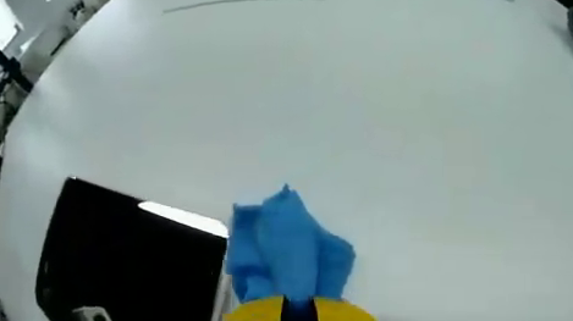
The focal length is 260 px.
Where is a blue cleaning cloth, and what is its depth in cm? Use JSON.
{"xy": [284, 253], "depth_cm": 11.8}
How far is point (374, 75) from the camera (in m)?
0.218
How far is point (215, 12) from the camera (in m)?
0.315
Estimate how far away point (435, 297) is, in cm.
13.7
